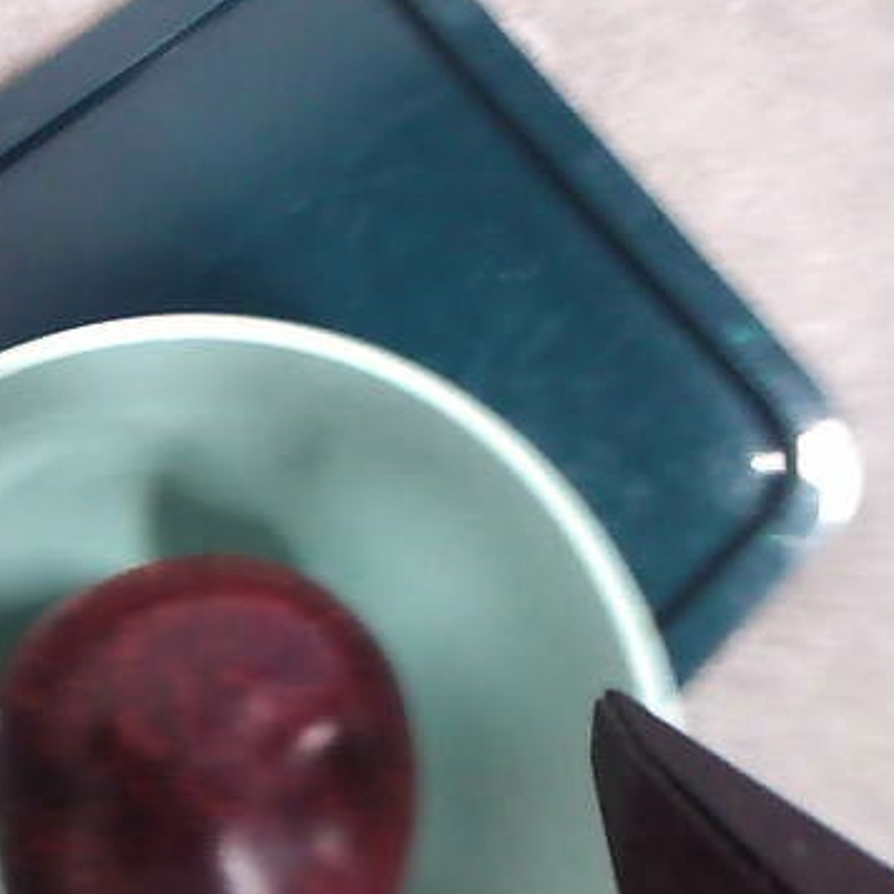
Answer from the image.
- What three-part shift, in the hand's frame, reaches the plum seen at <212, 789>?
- 12 mm to the left, then 16 mm down, then 11 mm forward
